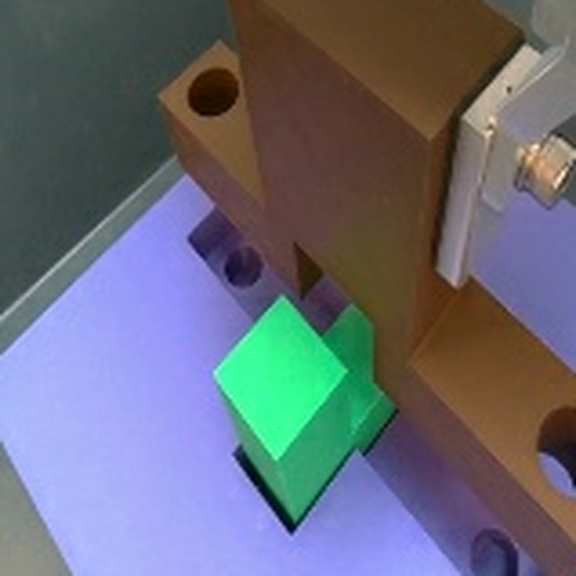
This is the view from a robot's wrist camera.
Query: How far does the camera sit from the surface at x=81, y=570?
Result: roughly 8.4 inches
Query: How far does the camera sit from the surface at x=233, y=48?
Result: roughly 14.4 inches
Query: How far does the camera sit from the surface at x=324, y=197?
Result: roughly 5.9 inches
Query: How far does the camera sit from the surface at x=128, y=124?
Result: roughly 13.3 inches
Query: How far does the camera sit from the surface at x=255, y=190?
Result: roughly 7.7 inches
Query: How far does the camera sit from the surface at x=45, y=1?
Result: roughly 11.4 inches
